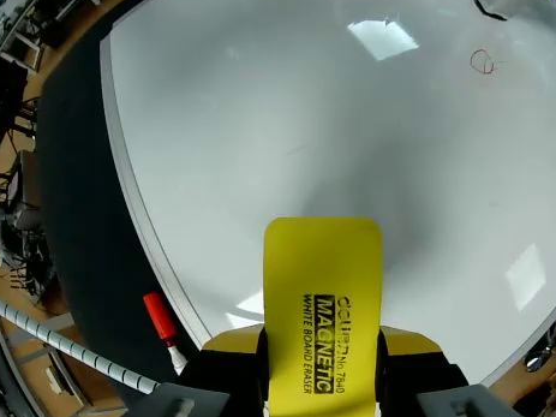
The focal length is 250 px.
**Question:** is the camera less than 200 mm away from the spot at pixel (327, 240)
Format: JSON
**Answer:** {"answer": true}

**Question:** Judging from the image, how far is the spot at pixel (460, 311) from the spot at pixel (166, 78)? Measure in mm. Roughly is fine. Format: JSON
**Answer:** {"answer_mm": 319}

**Question:** Judging from the image, how far is the spot at pixel (402, 115) from the spot at pixel (142, 171)? Measure in mm. Roughly is fine. Format: JSON
**Answer:** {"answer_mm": 212}

**Question:** I want to know how far the spot at pixel (460, 311) is from the camera. Measure in mm. Roughly is fine. Format: JSON
**Answer:** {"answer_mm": 144}

**Question:** What's the length of the vector from the spot at pixel (327, 240) to the spot at pixel (293, 158)? Measure in mm. Roughly is fine. Format: JSON
**Answer:** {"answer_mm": 90}

**Question:** What depth would a depth sensor at the camera report for the spot at pixel (213, 186)? Measure in mm. Roughly is fine. Format: JSON
**Answer:** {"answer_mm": 179}

**Question:** At what distance from the camera does the spot at pixel (293, 158) appear? Measure in mm. Roughly is fine. Format: JSON
**Answer:** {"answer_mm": 172}

**Question:** depth of the spot at pixel (166, 78) relative to the spot at pixel (402, 115), how much more
Measure in mm. Roughly is fine. Format: JSON
**Answer:** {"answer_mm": 34}

